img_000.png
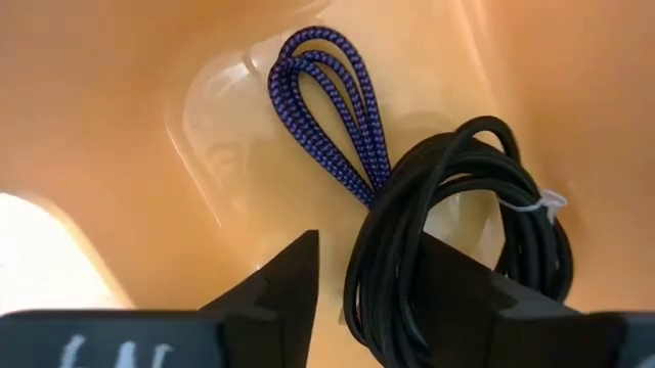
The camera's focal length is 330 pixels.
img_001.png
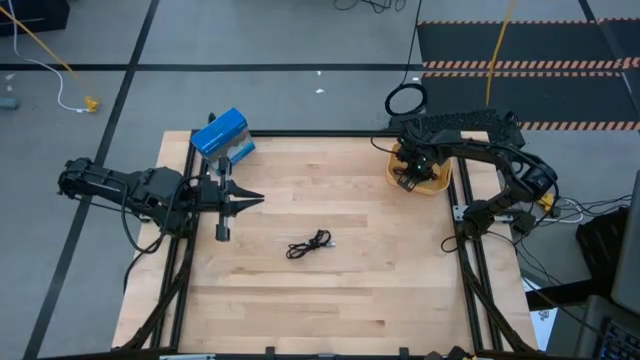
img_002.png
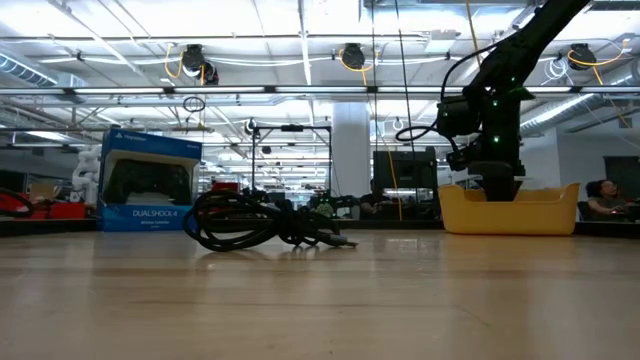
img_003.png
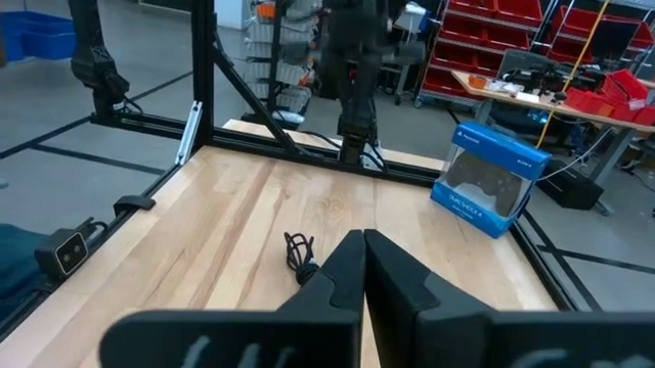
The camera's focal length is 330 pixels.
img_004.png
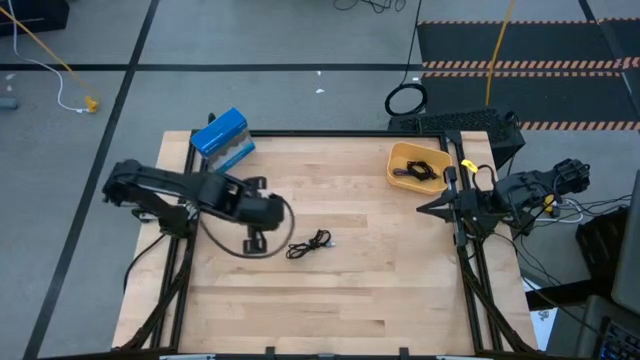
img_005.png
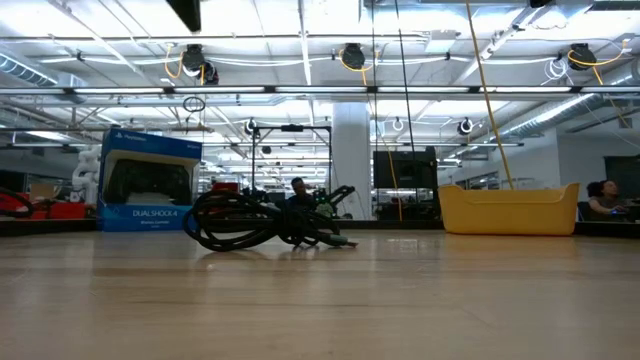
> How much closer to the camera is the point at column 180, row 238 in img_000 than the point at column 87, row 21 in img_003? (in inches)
22.6 inches
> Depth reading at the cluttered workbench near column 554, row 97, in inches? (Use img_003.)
94.8 inches
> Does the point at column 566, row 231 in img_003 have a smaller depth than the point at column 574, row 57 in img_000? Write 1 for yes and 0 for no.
0
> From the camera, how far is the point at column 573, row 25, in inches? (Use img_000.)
3.4 inches
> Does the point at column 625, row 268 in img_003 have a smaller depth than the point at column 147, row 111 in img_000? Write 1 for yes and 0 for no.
0
